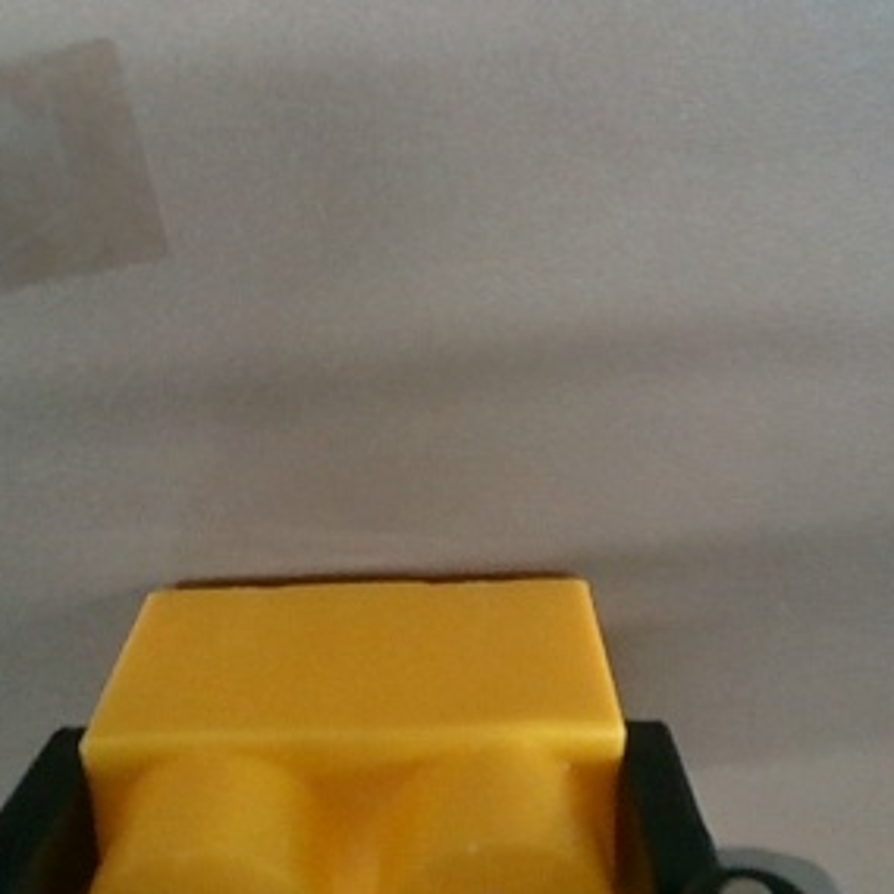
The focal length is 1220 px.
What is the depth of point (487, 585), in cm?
17.4
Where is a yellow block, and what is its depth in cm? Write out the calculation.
Pixel: (371, 766)
Opposite edges: (99, 820), (613, 811)
Size in pixels = √((613 - 99)² + (820 - 811)²) = 514 px
True size ≈ 6.0 cm
Depth = focal length · true size / size in pixels = 1220 · 6.0 / 514 = 14.2 cm
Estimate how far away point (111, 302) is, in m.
0.168
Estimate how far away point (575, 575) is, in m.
0.179
